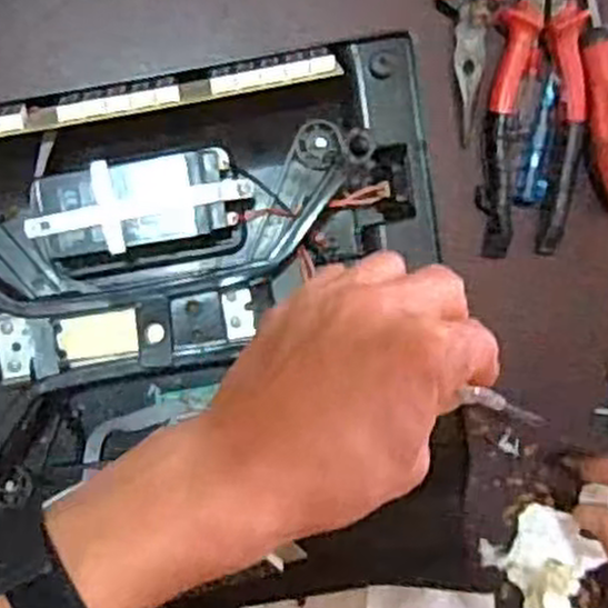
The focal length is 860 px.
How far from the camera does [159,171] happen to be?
0.464 metres

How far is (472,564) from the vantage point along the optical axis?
0.555m

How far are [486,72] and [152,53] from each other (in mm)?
202

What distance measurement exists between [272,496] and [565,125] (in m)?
0.348

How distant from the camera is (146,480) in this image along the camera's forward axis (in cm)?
29.1

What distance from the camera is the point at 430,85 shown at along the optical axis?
0.553 metres

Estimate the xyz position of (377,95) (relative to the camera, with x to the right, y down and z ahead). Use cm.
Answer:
(3.9, -11.4, 50.0)

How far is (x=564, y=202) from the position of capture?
0.547 meters

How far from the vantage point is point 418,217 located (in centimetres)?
50.9

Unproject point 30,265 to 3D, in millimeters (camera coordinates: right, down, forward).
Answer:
(-167, -23, 511)

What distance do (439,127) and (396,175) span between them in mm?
68

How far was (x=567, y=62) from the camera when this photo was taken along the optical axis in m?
0.535

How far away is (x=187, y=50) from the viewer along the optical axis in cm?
54.3

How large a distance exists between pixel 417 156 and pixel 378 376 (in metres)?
0.233

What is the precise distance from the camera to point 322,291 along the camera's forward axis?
1.094 feet

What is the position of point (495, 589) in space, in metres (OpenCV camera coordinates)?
(0.123, 0.187, 0.559)

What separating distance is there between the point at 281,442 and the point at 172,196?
0.214 m
